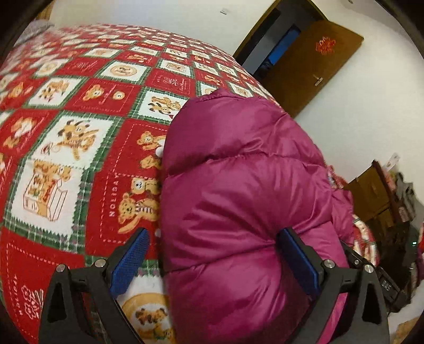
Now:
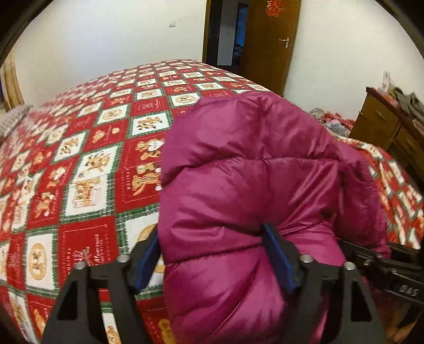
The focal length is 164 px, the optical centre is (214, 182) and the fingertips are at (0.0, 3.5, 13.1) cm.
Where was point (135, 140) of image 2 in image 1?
[140, 126]
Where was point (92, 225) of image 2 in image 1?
[47, 257]
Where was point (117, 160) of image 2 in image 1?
[104, 149]
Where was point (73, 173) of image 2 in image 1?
[39, 139]
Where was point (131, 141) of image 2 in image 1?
[134, 125]
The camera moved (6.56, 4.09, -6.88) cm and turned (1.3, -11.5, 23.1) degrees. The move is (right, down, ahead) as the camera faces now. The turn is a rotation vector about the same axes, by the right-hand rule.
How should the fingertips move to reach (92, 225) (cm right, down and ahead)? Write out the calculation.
Same point in image 1: (47, 257)
Lens distortion: too large to triangulate
Depth ≈ 14.0 cm
Right of the camera ≈ -13.6 cm
Down from the camera ≈ 4.8 cm
From the fingertips = (right, down, depth) - fingertips = (-13.6, 4.8, 14.0) - (0.0, 3.5, 13.1) = (-13.6, 1.3, 0.9) cm
Between the fingers? no
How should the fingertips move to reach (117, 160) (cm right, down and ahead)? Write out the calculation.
Same point in image 1: (104, 149)
Lens distortion: too large to triangulate
Depth ≈ 20.8 cm
Right of the camera ≈ -14.1 cm
Down from the camera ≈ -3.2 cm
From the fingertips = (right, down, depth) - fingertips = (-14.1, -3.2, 20.8) - (0.0, 3.5, 13.1) = (-14.1, -6.7, 7.7) cm
Between the fingers? no
